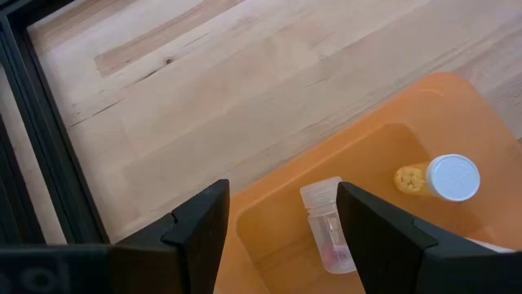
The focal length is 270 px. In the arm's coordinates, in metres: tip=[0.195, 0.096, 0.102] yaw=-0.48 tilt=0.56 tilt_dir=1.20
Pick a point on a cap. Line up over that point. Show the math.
Cap: pixel (452, 171)
Where the gripper would land: (285, 200)
Error right in the image: about 0.095 m
Error up in the image: about 0.013 m
Image right, in the arm's axes = (cos(yaw), sin(yaw)) = (cos(-0.48), sin(-0.48)) = (0.887, -0.462)
Image up, in the arm's axes = (-sin(yaw), cos(yaw)) = (0.462, 0.887)
Move = error right * image right + error up * image up = 0.095 * (0.887, -0.462) + 0.013 * (0.462, 0.887) = (0.090, -0.032) m
New position = tip + move = (0.195, 0.096) + (0.090, -0.032) = (0.285, 0.064) m
Length of the move = sqrt(0.090^2 + (-0.032)^2) = 0.096 m
Lined up already (within 0.02 m)? 0.096 >= 0.02, so no
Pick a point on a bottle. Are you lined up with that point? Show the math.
Bottle: pixel (320, 192)
Where the gripper would land: (285, 200)
Error right in the image: about 0.025 m
Error up in the image: about 0.005 m
Image right, in the arm's axes = (cos(yaw), sin(yaw)) = (cos(-0.48), sin(-0.48)) = (0.887, -0.462)
Image up, in the arm's axes = (-sin(yaw), cos(yaw)) = (0.462, 0.887)
Move = error right * image right + error up * image up = 0.025 * (0.887, -0.462) + 0.005 * (0.462, 0.887) = (0.024, -0.007) m
New position = tip + move = (0.195, 0.096) + (0.024, -0.007) = (0.219, 0.089) m
Length of the move = sqrt(0.024^2 + (-0.007)^2) = 0.025 m
Lined up (within 0.02 m)? 0.025 >= 0.02, so no
